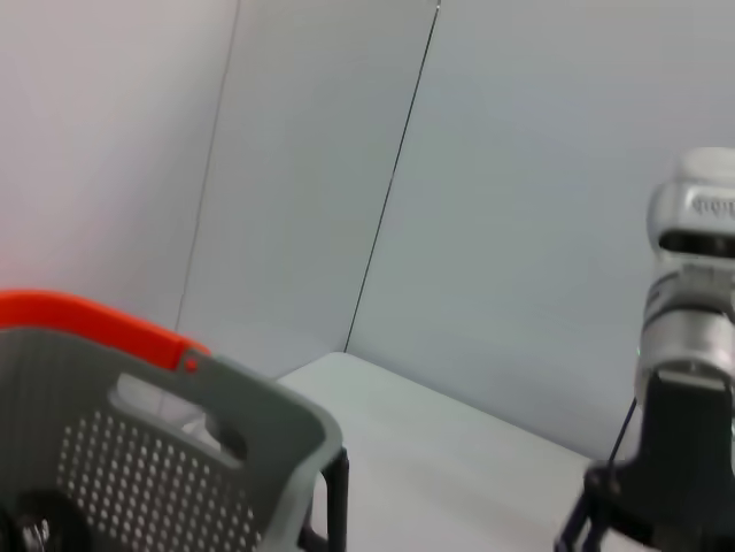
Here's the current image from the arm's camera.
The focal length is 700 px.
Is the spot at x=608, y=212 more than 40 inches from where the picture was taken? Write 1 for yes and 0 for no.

0

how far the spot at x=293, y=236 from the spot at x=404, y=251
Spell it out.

eight inches

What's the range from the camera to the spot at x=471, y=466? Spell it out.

thirty-one inches

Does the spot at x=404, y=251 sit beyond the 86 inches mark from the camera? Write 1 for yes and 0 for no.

0

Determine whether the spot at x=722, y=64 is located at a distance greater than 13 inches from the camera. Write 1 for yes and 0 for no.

1

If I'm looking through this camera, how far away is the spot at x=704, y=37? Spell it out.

thirty inches

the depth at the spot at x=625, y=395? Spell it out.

thirty-three inches

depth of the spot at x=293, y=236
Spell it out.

thirty-one inches

